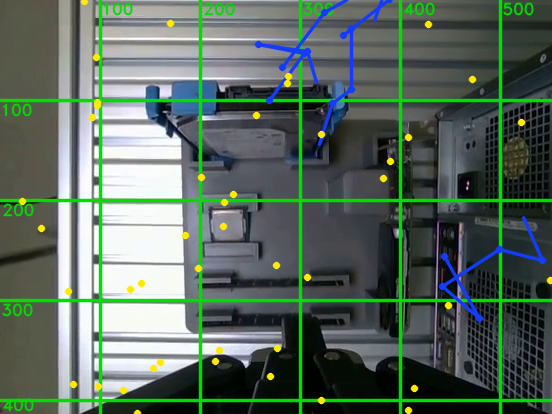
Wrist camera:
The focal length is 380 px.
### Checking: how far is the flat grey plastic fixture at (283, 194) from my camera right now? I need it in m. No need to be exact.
0.37

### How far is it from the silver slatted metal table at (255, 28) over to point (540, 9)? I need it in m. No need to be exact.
0.28

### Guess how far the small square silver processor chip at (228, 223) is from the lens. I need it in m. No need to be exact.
0.36

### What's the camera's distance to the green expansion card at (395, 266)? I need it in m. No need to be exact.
0.30

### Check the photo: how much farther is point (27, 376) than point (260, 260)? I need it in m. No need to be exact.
0.78

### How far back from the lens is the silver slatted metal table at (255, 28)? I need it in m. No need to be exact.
0.38

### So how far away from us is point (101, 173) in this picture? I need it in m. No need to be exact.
0.38

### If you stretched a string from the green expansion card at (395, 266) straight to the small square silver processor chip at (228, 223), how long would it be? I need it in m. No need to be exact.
0.16

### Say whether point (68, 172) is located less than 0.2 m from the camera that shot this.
No.

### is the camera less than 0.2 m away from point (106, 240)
No.

